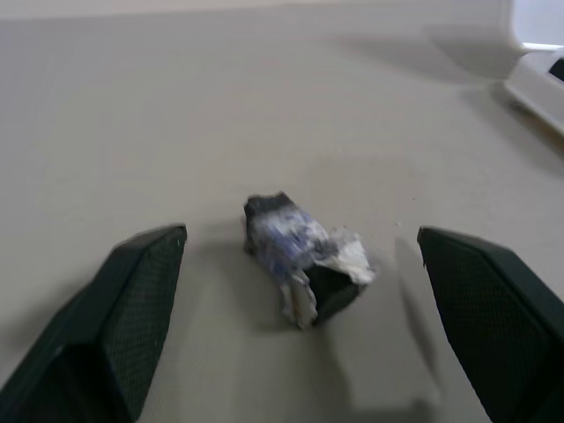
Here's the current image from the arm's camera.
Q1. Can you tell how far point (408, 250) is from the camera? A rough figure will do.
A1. About 0.11 meters

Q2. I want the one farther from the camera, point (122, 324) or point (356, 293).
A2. Point (356, 293)

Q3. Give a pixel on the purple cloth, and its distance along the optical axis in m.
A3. Purple cloth not found

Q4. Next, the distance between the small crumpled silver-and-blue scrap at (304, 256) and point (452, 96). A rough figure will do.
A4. About 0.16 meters

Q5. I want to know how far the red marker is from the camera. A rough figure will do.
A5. Can't see any red marker

